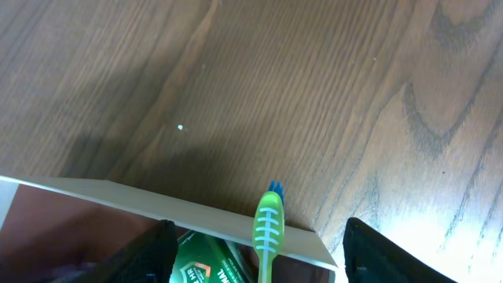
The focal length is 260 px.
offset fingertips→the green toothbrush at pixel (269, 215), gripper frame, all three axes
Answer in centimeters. right: 0.7 cm, up: 0.4 cm and forward: 0.5 cm
